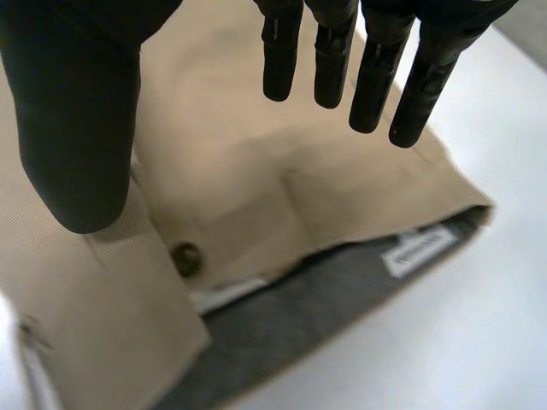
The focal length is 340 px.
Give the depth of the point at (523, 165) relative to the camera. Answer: 0.360m
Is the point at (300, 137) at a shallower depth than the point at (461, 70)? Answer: yep
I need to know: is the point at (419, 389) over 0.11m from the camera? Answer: yep
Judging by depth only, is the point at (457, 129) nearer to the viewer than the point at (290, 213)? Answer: nope
